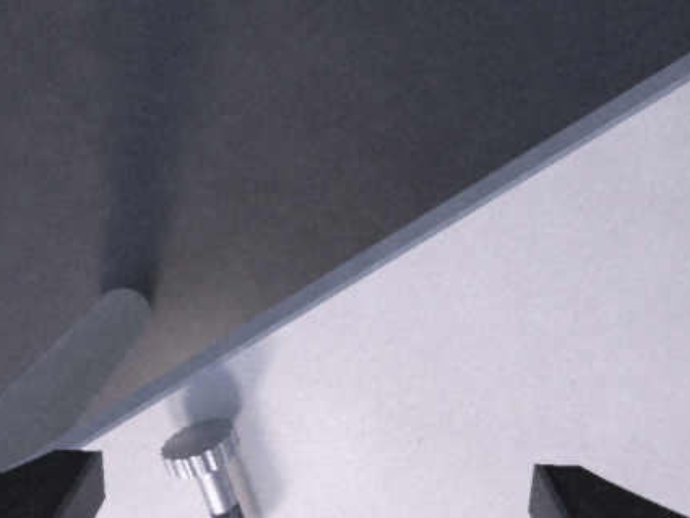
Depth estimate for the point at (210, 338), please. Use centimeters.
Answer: The camera is 116.3 centimetres from the point at (210, 338).
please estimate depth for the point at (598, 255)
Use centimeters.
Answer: 25.4 centimetres or so.
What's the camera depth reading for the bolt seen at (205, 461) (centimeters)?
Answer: 24.0 centimetres from the camera.
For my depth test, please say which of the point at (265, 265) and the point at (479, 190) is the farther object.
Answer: The farther one is the point at (265, 265).
